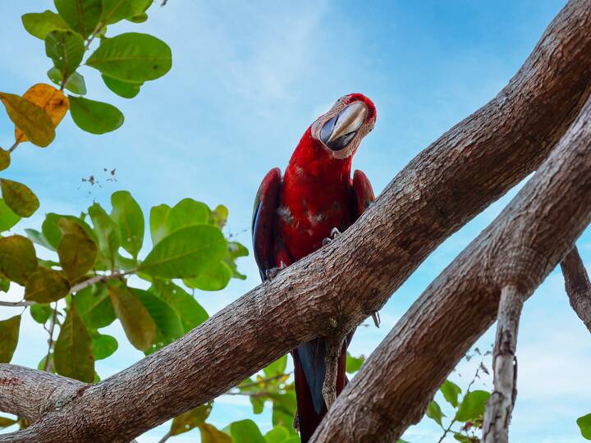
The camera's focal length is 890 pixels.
1. Estimate depth: the green leaf seen at (185, 253). Answer in m. Roughly is fine.
1.6 metres
2. Looking at the picture, what's the actual width of the green leaf seen at (185, 253), in m? Roughly is fine.
0.1 metres
3. narrower than 0.044 metres, the yellow leaf seen at (45, 103)? (Y/N)
N
4. Can you tell me whether the parrot or the yellow leaf seen at (45, 103) is closer to the camera?
The yellow leaf
